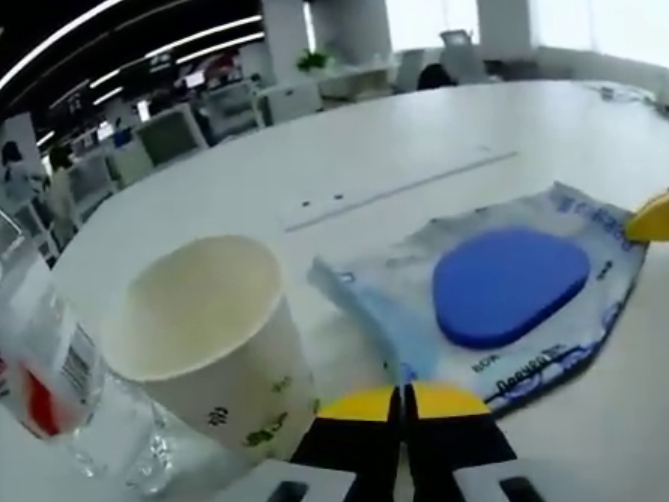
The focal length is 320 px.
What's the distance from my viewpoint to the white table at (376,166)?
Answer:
0.373 metres
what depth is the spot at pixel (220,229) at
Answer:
0.327 metres
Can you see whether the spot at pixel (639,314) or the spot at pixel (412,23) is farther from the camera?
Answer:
the spot at pixel (412,23)
